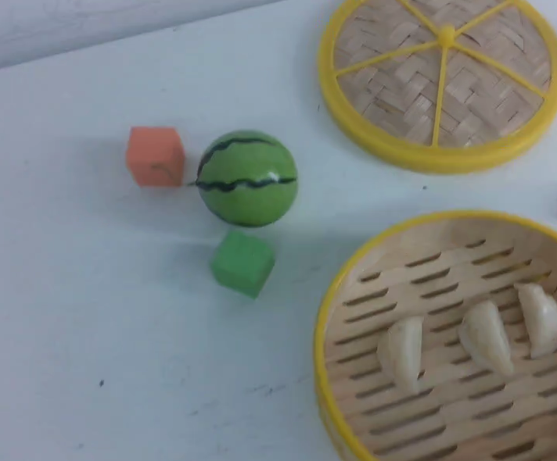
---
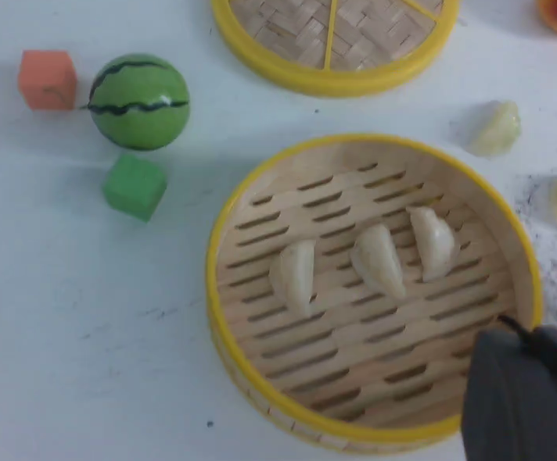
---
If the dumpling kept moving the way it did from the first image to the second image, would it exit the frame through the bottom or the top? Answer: the top
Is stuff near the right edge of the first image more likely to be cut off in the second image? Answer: no
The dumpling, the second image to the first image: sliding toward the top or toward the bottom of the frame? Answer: toward the bottom
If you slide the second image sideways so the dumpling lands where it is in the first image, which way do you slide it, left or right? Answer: right
